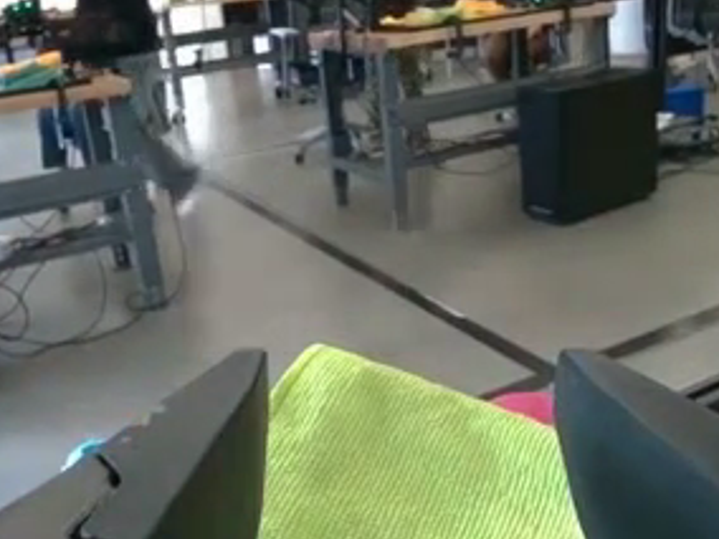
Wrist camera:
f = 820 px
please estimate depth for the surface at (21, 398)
~2.529 m
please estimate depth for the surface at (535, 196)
~3.602 m
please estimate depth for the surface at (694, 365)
~2.320 m
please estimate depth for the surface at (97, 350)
~2.819 m
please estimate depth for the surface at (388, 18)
~3.396 m
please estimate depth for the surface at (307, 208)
~4.085 m
